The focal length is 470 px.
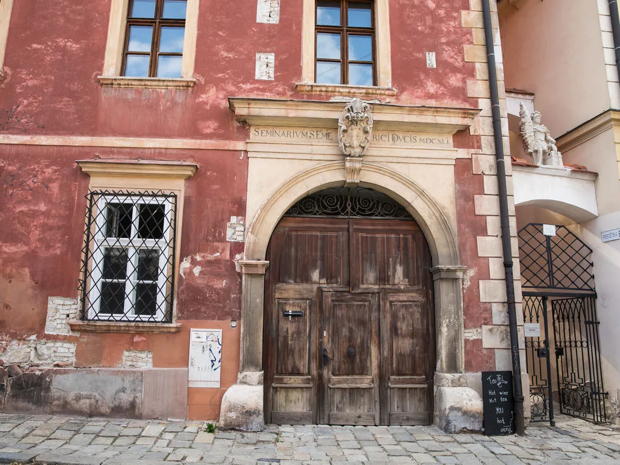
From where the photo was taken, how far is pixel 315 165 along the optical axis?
6559 millimetres

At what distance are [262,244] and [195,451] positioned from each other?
2.58 metres

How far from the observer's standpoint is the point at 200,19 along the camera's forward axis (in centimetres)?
687

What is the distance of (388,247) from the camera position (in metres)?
6.76

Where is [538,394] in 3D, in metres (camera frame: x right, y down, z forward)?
(3.28, 2.33, 6.91)

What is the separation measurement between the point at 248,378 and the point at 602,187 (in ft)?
19.8

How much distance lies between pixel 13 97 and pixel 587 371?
949cm

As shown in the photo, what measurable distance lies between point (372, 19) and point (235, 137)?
289 centimetres

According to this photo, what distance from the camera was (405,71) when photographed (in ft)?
22.9

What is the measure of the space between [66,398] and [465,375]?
5.07 meters

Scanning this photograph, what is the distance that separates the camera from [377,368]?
6.45 m

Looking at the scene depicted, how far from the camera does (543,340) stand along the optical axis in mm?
8755

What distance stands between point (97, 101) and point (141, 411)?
4.22 m

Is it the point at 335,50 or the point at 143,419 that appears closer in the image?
the point at 143,419

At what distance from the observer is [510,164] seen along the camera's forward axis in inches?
272

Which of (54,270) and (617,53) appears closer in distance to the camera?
(54,270)

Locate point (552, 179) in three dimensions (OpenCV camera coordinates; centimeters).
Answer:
(375, -81, 746)

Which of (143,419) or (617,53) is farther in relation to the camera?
(617,53)

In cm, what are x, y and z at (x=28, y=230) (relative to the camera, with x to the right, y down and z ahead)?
(-376, -3, 626)

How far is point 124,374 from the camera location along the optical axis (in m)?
5.91

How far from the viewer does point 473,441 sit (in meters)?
5.71
